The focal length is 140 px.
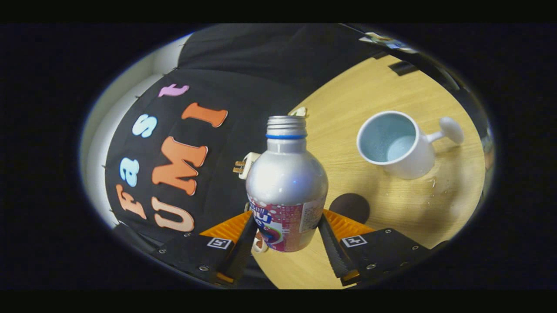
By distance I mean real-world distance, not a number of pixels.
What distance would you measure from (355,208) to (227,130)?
2.248 ft

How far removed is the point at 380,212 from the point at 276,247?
0.486 feet

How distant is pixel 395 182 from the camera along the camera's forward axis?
0.480ft

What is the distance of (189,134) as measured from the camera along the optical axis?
1.992ft

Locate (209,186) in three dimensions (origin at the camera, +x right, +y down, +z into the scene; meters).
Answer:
(-0.361, 0.139, 0.645)

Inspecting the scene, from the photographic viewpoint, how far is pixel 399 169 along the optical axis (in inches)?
4.17

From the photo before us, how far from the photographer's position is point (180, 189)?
58.1cm

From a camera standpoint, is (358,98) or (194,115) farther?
(194,115)

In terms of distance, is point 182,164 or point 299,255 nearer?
point 299,255

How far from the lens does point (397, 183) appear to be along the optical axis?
144 mm

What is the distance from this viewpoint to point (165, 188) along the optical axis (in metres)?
0.543

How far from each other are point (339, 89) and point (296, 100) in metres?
0.537

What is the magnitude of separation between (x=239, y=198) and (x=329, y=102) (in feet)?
2.125

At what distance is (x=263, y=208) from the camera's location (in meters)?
0.098

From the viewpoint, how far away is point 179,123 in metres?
0.582

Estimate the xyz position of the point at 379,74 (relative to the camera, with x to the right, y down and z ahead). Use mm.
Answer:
(215, -222, 194)

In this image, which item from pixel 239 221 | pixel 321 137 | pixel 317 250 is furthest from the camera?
pixel 321 137
